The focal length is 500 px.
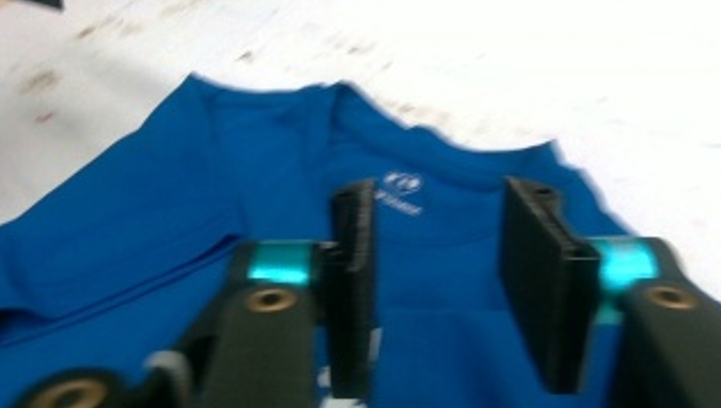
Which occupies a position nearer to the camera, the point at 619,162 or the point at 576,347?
the point at 576,347

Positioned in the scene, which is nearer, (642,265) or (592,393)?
(642,265)

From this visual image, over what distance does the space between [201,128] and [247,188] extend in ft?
0.188

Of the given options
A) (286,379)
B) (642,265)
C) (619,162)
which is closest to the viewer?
(286,379)

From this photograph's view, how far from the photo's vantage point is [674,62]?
0.839 feet

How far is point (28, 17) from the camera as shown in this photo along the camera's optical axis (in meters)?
0.463

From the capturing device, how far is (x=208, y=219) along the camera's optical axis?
9.42 inches

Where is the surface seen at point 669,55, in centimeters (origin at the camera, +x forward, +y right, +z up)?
(26.0, 16.7, 8.0)

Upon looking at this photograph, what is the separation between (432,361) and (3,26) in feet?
1.621

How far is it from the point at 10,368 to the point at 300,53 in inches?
9.16

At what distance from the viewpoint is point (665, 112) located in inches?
9.16

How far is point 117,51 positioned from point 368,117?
0.762 ft

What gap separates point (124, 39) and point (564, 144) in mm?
339

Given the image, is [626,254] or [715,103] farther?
[715,103]

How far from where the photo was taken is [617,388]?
0.069 meters

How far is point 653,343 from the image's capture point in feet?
0.197

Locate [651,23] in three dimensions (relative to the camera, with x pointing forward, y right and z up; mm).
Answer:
(283, 171, 106)

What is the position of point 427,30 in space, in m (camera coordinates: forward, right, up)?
(0.323, 0.044, 0.112)

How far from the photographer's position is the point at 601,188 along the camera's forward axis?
0.690 ft

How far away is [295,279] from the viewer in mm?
81

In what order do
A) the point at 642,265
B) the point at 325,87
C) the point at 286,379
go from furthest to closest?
the point at 325,87
the point at 642,265
the point at 286,379

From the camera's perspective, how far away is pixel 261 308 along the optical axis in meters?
0.071

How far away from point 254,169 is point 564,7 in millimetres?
219
